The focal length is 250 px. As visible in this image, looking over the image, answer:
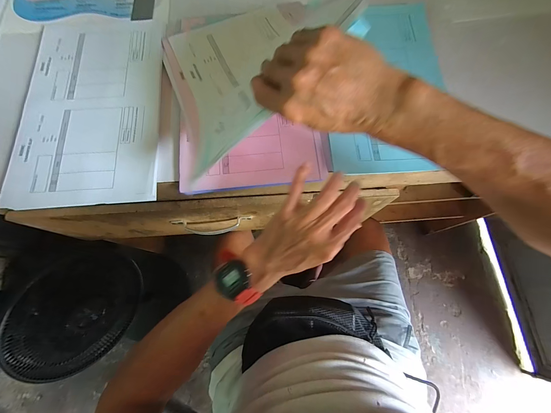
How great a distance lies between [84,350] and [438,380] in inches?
50.04

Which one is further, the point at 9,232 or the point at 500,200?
the point at 9,232

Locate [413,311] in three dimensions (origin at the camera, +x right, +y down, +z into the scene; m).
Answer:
(0.608, 0.465, 1.111)

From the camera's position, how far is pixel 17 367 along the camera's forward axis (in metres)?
0.509

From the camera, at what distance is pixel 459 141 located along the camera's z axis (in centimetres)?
20.0

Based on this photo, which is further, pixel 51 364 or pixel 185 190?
pixel 51 364

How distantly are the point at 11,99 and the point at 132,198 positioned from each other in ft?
0.954

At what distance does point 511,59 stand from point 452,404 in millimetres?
1225

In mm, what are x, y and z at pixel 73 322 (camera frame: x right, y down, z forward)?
(-476, 272, 591)

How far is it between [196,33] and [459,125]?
46.8cm

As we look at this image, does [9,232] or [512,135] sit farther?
[9,232]

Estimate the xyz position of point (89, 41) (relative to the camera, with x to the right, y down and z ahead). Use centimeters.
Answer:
(-33.9, -30.1, 45.9)

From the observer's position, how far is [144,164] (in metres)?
0.390

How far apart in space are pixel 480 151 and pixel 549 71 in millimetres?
650

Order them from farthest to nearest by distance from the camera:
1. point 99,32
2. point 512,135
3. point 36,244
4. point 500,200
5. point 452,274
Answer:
1. point 452,274
2. point 36,244
3. point 99,32
4. point 500,200
5. point 512,135

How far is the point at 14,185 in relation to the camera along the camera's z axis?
37.5 cm

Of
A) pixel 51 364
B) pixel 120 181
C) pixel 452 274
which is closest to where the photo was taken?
pixel 120 181

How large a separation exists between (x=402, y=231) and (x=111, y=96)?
1217 millimetres

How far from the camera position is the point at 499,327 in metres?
1.140

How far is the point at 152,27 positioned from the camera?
483 millimetres

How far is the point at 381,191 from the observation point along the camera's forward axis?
48.5 centimetres

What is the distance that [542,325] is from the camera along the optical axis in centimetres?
101.6

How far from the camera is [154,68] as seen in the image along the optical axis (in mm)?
449
